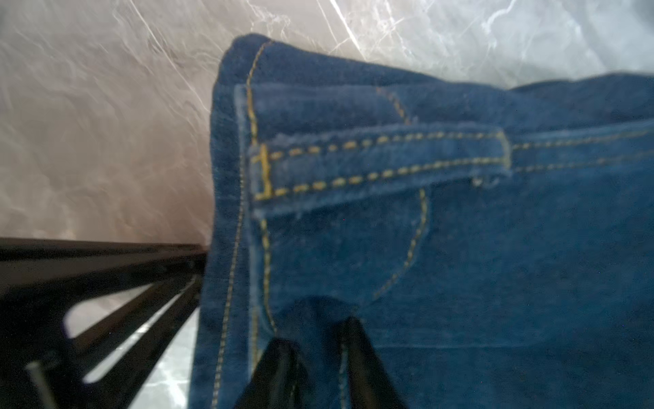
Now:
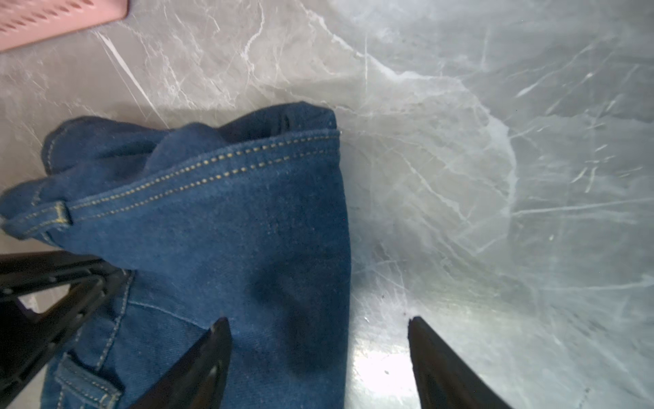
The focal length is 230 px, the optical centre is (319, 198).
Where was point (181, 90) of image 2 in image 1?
[397, 30]
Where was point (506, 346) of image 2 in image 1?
out of view
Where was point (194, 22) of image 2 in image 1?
out of view
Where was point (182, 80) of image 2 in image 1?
[399, 19]
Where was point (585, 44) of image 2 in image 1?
out of view
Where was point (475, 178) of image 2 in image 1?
out of view
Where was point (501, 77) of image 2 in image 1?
out of view
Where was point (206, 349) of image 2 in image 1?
on the gripper
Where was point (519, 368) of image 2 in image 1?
out of view
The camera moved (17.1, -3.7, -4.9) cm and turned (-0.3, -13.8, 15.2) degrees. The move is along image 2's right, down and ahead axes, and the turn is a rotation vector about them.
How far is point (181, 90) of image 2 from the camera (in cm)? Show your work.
Match in image 1: (397, 30)
Lens distortion: small, but non-square pixels can throw off triangulation
Depth ≈ 18.9 cm
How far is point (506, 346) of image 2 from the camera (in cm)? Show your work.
Match in image 1: out of view, so can't triangulate
Depth ≈ 12.4 cm
